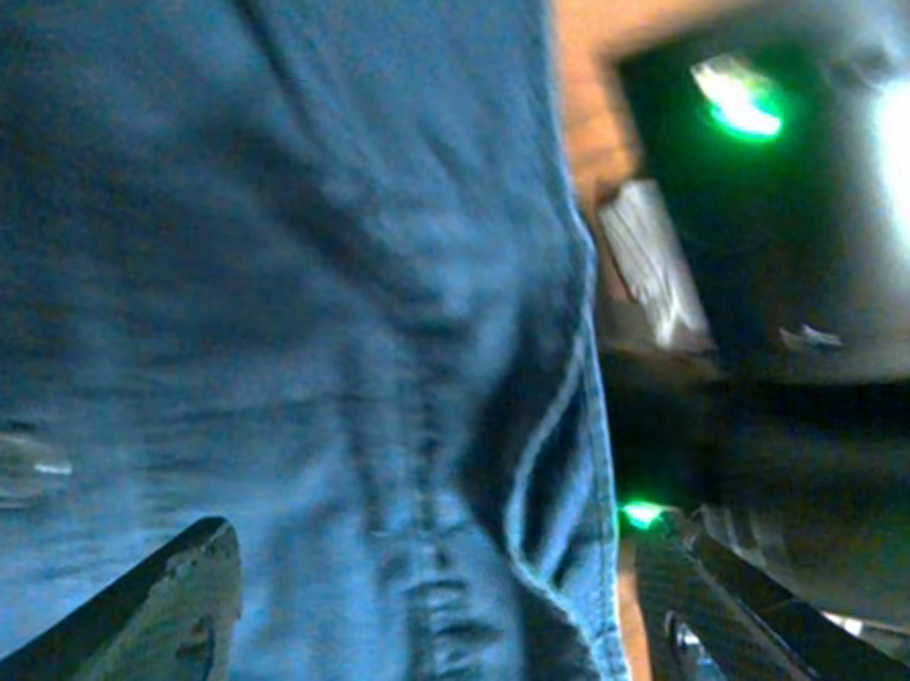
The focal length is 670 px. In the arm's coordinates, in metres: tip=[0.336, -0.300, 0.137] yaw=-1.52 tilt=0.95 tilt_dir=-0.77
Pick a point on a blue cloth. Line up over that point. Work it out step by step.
Blue cloth: at (184, 239)
Where the gripper would land: (81, 468)
Gap right in the picture ≈ 0.028 m
Gap up in the picture ≈ 0.076 m
Picture right, in the arm's axes = (cos(yaw), sin(yaw)) = (cos(-1.52), sin(-1.52)) = (0.051, -0.999)
Picture up, in the arm's axes = (-sin(yaw), cos(yaw)) = (0.999, 0.051)
Move = gap right · picture right + gap up · picture up = 0.028 · (0.051, -0.999) + 0.076 · (0.999, 0.051) = (0.077, -0.024) m
Goal = tip + move = (0.336, -0.300) + (0.077, -0.024) = (0.413, -0.324) m
Length of the move = √(0.077² + (-0.024)²) = 0.081 m
Lined up already (within 0.02 m)? 0.081 ≥ 0.02, so no
